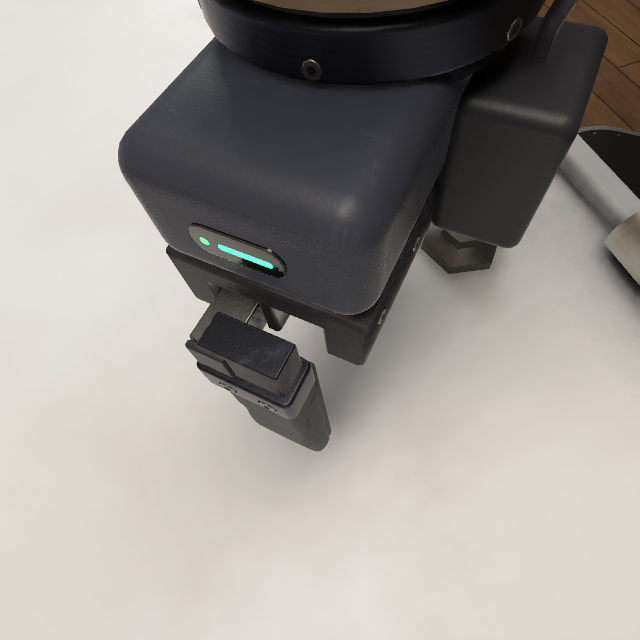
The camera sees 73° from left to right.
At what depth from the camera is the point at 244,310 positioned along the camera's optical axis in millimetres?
96

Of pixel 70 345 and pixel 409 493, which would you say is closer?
pixel 409 493

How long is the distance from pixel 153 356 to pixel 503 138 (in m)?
0.226

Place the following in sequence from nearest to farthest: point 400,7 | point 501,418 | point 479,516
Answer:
point 400,7
point 479,516
point 501,418

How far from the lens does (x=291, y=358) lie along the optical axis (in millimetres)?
90

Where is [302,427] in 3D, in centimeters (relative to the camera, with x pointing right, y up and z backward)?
(-0.5, -3.0, -12.2)

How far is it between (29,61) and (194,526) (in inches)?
17.57

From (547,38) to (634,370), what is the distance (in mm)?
215

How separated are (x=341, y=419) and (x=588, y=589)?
0.426 feet

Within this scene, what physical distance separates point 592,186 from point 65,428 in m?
0.345

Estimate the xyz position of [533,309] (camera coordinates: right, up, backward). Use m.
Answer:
(0.124, 0.006, -0.251)

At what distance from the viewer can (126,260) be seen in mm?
289

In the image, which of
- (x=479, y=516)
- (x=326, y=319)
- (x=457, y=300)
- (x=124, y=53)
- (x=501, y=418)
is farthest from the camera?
(x=124, y=53)

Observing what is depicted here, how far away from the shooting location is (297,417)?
11.2 centimetres

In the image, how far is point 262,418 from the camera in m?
0.135

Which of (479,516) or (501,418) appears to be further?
(501,418)

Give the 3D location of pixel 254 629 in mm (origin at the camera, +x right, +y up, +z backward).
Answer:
(-29, -135, -190)

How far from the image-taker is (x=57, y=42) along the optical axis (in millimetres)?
417

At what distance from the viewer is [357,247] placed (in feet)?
0.199

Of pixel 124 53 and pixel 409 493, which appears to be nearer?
pixel 409 493

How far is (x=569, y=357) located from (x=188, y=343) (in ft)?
0.717

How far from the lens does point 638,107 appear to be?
1.375m

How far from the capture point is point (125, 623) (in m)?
0.194
